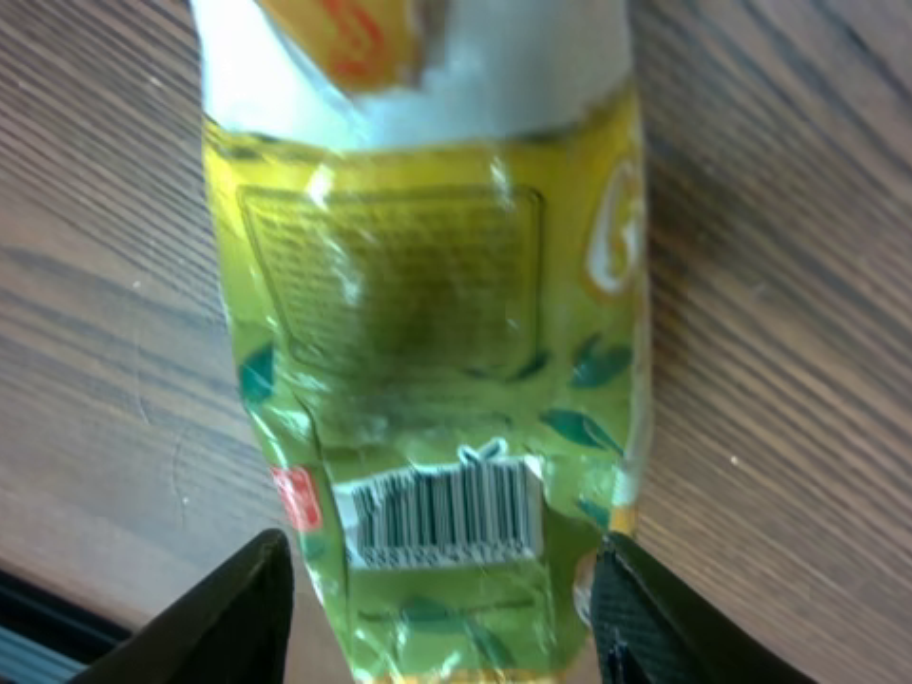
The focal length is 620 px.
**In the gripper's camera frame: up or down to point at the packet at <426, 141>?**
up

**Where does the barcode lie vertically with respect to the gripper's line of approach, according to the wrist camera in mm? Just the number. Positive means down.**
-8

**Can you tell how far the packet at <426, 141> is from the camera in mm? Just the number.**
71

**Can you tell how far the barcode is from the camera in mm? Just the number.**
94

